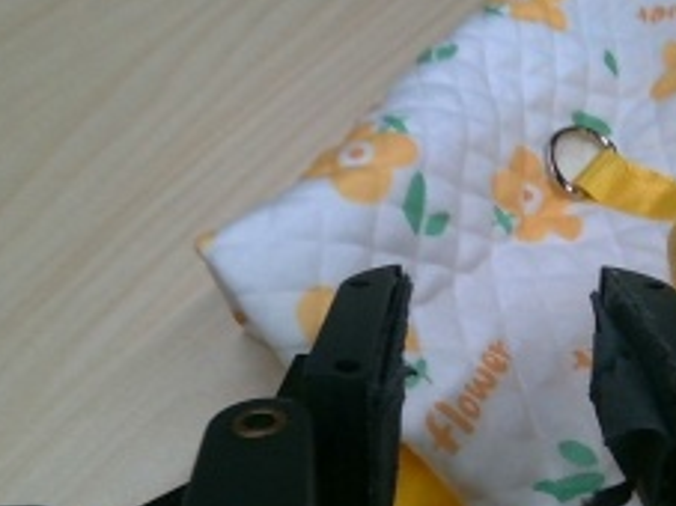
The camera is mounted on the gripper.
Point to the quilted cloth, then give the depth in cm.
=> (516,245), 16.8 cm
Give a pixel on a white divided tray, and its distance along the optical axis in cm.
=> Not in this picture
